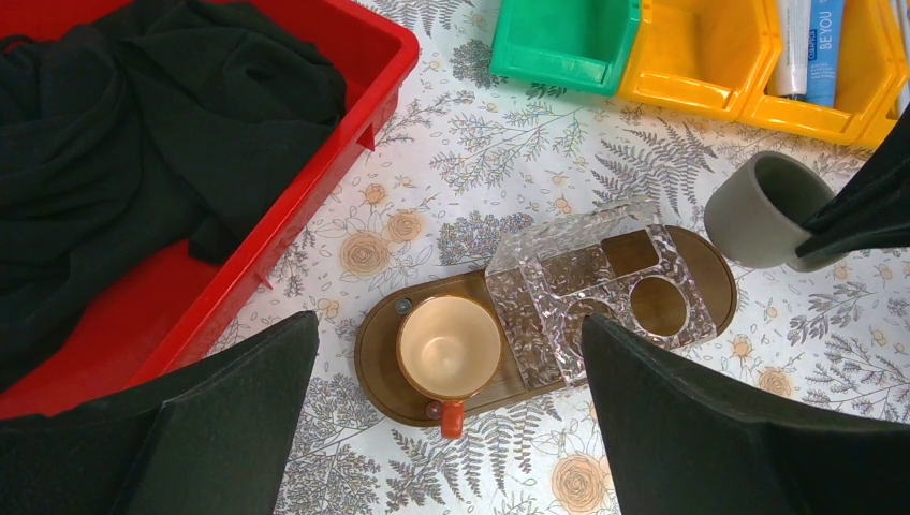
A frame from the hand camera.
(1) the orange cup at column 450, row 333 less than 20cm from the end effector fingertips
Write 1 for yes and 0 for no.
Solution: 1
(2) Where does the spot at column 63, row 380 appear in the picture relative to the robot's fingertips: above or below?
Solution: below
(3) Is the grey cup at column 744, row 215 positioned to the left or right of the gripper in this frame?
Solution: right
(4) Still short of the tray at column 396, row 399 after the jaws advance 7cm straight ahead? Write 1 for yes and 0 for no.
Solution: 0
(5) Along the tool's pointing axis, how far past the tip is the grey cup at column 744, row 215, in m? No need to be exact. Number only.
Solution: 0.12
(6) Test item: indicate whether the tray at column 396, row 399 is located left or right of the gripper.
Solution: left
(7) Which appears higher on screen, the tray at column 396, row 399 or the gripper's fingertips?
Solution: the gripper's fingertips
